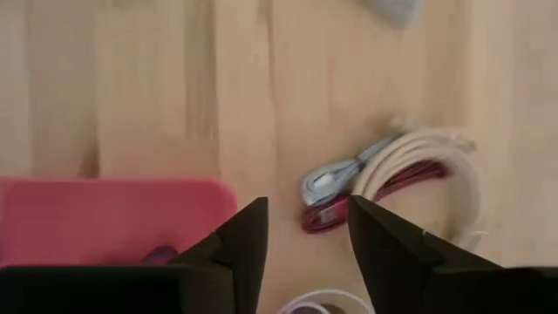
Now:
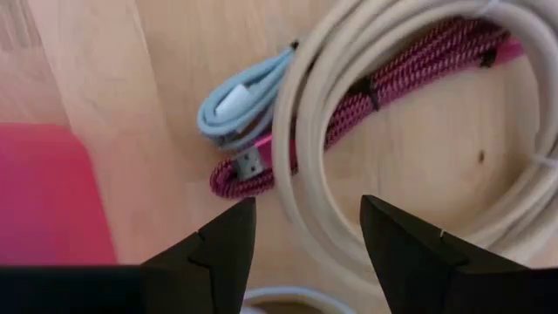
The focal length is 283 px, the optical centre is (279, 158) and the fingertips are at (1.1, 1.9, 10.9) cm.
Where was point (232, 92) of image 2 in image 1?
[323, 175]
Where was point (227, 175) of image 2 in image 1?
[313, 220]
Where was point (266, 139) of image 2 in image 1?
[339, 203]
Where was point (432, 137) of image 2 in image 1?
[413, 211]
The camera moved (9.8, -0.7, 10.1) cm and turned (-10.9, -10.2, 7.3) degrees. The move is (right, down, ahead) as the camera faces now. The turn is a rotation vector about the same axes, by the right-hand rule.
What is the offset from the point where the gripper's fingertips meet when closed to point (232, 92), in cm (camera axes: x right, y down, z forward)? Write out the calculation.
Match in image 1: (323, 175)
Lens distortion: small
Without the rotation = (323, 175) rotated by (10.9, 10.2, -7.3) degrees = (376, 111)
Disparity in x = 376 - 232 = 144 px
Pixels from centre = 376 - 279 = 97 px
Depth = (focal length * move right - pixels from centre * move ahead) / disparity = (283 * 9.8 - 97 * 10.1) / 144 = (2773.4 - 979.7) / 144 = 1793.7 / 144 = 12.5 cm
Right of the camera = (x - centre x) * depth / focal length = (232 - 279) * 12.5 / 283 = -2.1 cm
Down from the camera = (y - centre y) * depth / focal length = (92 - 158) * 12.5 / 283 = -2.9 cm
From the fingertips = (right, down, depth) - fingertips = (-2.1, -2.9, 12.5) - (1.1, 1.9, 10.9) = (-3.2, -4.8, 1.6) cm
Between the fingers? no
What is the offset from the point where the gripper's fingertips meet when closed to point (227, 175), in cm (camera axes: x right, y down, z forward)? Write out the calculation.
Match in image 1: (313, 220)
Lens distortion: small
Without the rotation = (313, 220) rotated by (10.9, 10.2, -7.3) degrees = (369, 158)
Disparity in x = 369 - 227 = 142 px
Pixels from centre = 369 - 279 = 90 px
Depth = (focal length * move right - pixels from centre * move ahead) / disparity = (283 * 9.8 - 90 * 10.1) / 142 = (2773.4 - 909) / 142 = 1864.4 / 142 = 13.1 cm
Right of the camera = (x - centre x) * depth / focal length = (227 - 279) * 13.1 / 283 = -2.4 cm
Down from the camera = (y - centre y) * depth / focal length = (175 - 158) * 13.1 / 283 = 0.8 cm
From the fingertips = (right, down, depth) - fingertips = (-2.4, 0.8, 13.1) - (1.1, 1.9, 10.9) = (-3.5, -1.1, 2.2) cm
Between the fingers? no
